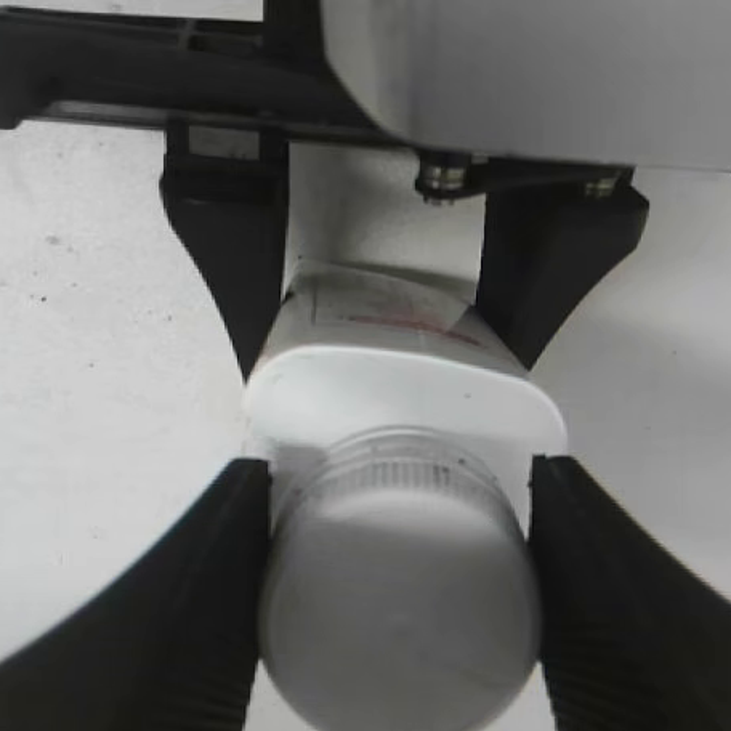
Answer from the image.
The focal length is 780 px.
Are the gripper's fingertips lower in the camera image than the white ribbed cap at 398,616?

No

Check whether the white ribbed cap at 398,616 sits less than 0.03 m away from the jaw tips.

Yes

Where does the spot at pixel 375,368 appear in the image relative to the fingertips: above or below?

Above

